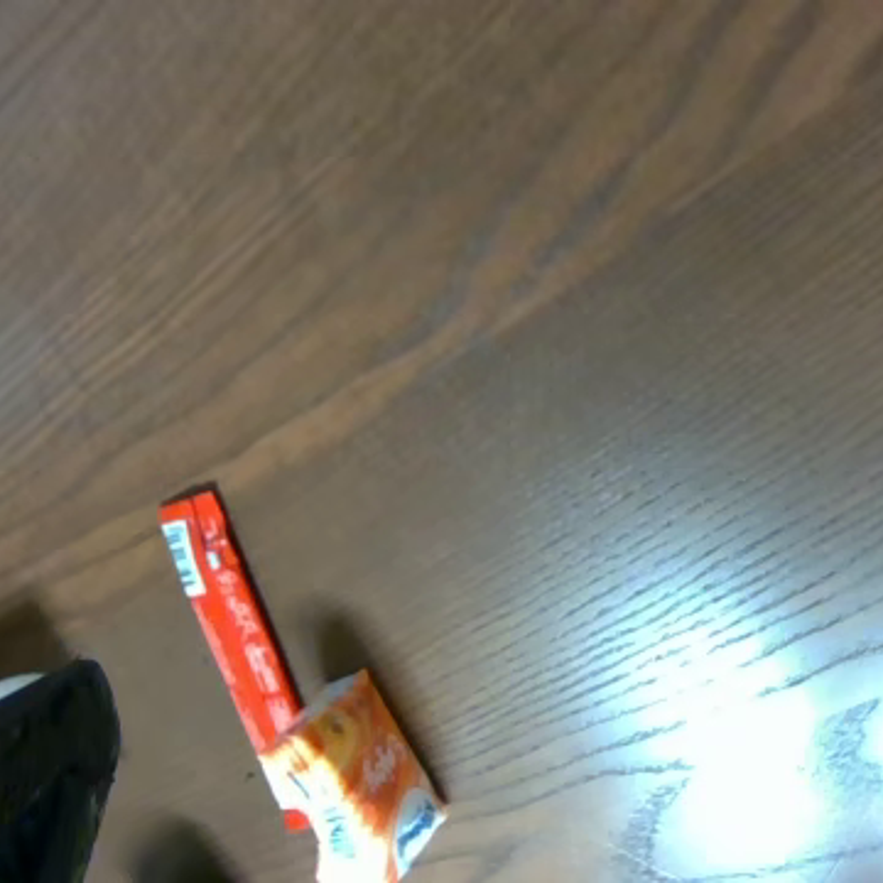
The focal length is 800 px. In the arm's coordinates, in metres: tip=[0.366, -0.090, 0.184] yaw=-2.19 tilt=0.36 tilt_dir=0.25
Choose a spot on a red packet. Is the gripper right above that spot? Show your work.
Red packet: pixel (197, 528)
Going straight down, the gripper lands at: (662, 433)
Offset right in the image: about -0.192 m
Offset up in the image: about -0.051 m
Image right, in the arm's axes = (cos(yaw), sin(yaw)) = (cos(-2.19), sin(-2.19)) = (-0.580, -0.814)
Image up, in the arm's axes = (-sin(yaw), cos(yaw)) = (0.814, -0.580)
Move = offset right * image right + offset up * image up = -0.192 * (-0.580, -0.814) + (-0.051) * (0.814, -0.580) = (0.070, 0.186) m
Goal = tip + move = (0.366, -0.090) + (0.070, 0.186) = (0.436, 0.096) m
Length of the move = sqrt(0.070^2 + 0.186^2) = 0.199 m
Lined up (within 0.02 m)? 0.199 >= 0.02, so no
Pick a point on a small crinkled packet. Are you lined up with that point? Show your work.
Small crinkled packet: pixel (344, 771)
Going straight down, the gripper lands at: (662, 433)
Offset right in the image: about -0.107 m
Offset up in the image: about -0.127 m
Image right, in the arm's axes = (cos(yaw), sin(yaw)) = (cos(-2.19), sin(-2.19)) = (-0.580, -0.814)
Image up, in the arm's axes = (-sin(yaw), cos(yaw)) = (0.814, -0.580)
Move = offset right * image right + offset up * image up = -0.107 * (-0.580, -0.814) + (-0.127) * (0.814, -0.580) = (-0.041, 0.161) m
Goal = tip + move = (0.366, -0.090) + (-0.041, 0.161) = (0.325, 0.071) m
Length of the move = sqrt((-0.041)^2 + 0.161^2) = 0.166 m
Lined up (within 0.02 m)? 0.166 >= 0.02, so no
